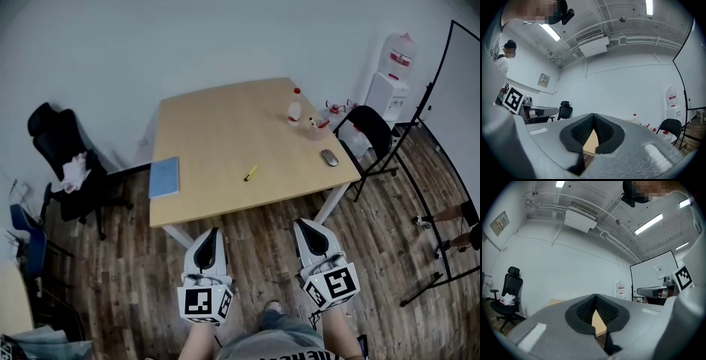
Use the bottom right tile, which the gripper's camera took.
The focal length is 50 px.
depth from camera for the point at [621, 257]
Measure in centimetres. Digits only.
254.1

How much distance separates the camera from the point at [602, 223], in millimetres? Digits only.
1452

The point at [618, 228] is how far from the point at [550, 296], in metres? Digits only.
3.295

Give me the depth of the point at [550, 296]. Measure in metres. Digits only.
0.816

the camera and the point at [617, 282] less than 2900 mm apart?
Yep

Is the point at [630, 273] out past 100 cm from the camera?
Yep

